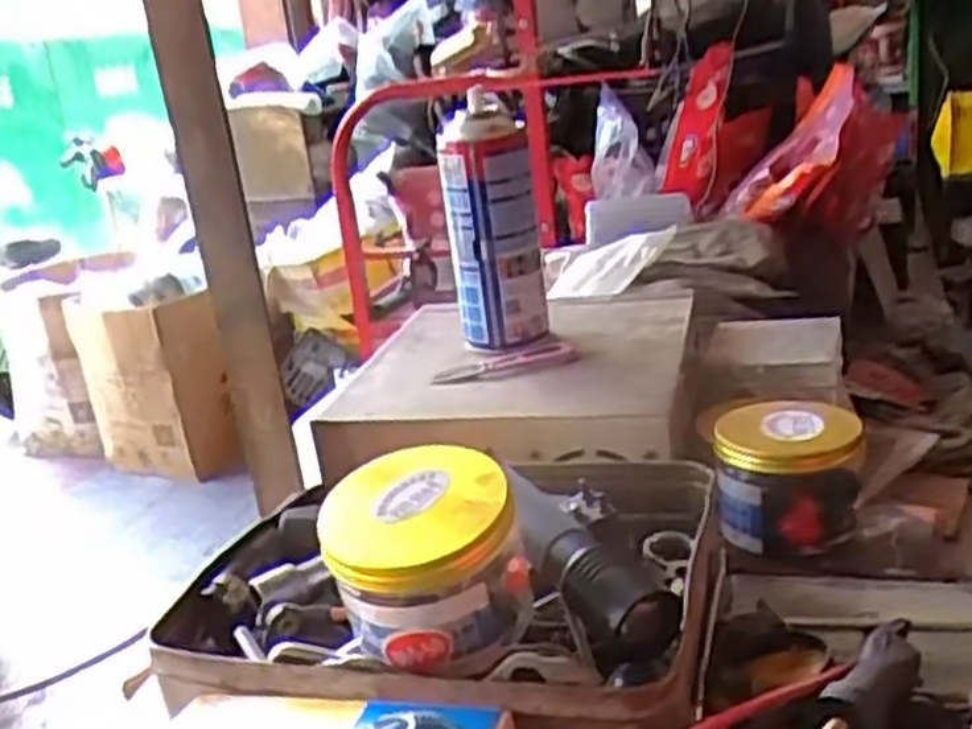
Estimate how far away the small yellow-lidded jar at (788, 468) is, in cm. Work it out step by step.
Endpoints: (788, 400), (788, 555)
True size: about 9.0 cm
Apparent size = 555 - 400 = 155 px
Focal length: about 1020 px
Depth = focal length * true size / apparent size = 1020 * 9.0 / 155 = 59.2 cm
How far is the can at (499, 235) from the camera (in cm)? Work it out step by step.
Endpoints: (473, 89), (509, 348)
True size: about 18.8 cm
Apparent size = sqrt((509 - 473)^2 + (348 - 89)^2) = 261 px
Depth = focal length * true size / apparent size = 1020 * 18.8 / 261 = 73.5 cm
